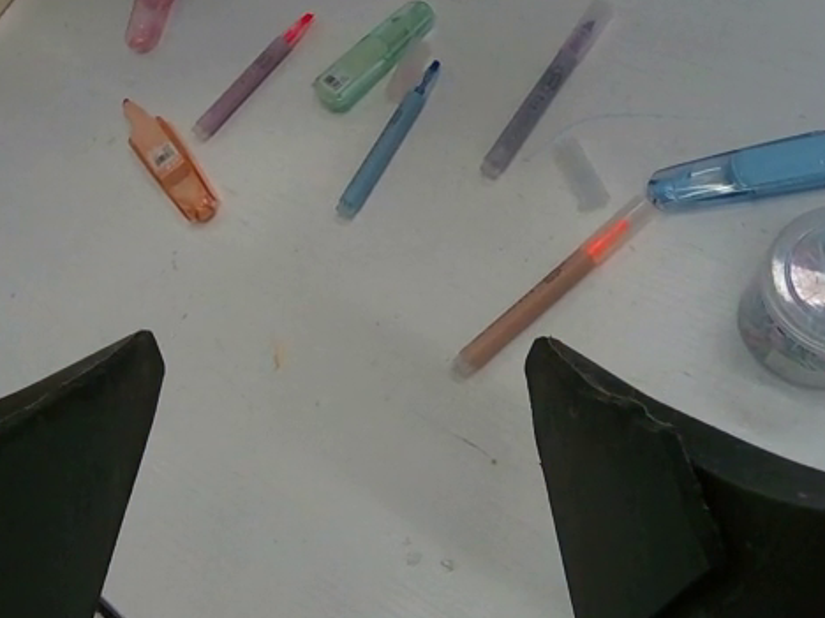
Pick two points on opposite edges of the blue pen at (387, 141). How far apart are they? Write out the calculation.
Physical size ≈ 10.6 cm
Opposite edges: (341, 217), (438, 62)
Size in the image = √((438 - 341)² + (217 - 62)²) = 183 px
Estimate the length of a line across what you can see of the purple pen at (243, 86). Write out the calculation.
Physical size ≈ 10.6 cm
Opposite edges: (197, 136), (312, 14)
Size in the image = √((312 - 197)² + (136 - 14)²) = 168 px
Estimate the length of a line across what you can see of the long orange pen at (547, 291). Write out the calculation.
Physical size ≈ 12.6 cm
Opposite edges: (454, 373), (650, 203)
Size in the image = √((650 - 454)² + (373 - 203)²) = 259 px
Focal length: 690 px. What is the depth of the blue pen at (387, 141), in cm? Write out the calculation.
Depth = focal length · physical size / size in the image = 690 · 10.6 / 183 = 40.0 cm
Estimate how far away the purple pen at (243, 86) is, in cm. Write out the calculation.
Depth = focal length · physical size / size in the image = 690 · 10.6 / 168 = 43.5 cm
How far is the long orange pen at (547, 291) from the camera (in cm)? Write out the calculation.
Depth = focal length · physical size / size in the image = 690 · 12.6 / 259 = 33.6 cm
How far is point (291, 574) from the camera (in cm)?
31.5
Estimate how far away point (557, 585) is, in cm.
28.4
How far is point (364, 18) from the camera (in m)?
0.429
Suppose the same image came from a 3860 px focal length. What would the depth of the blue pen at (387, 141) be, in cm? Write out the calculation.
Depth = focal length · physical size / size in the image = 3860 · 10.6 / 183 = 223.6 cm
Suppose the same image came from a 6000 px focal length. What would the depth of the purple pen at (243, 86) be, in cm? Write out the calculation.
Depth = focal length · physical size / size in the image = 6000 · 10.6 / 168 = 378.6 cm
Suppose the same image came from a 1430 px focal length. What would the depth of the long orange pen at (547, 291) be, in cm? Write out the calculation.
Depth = focal length · physical size / size in the image = 1430 · 12.6 / 259 = 69.6 cm
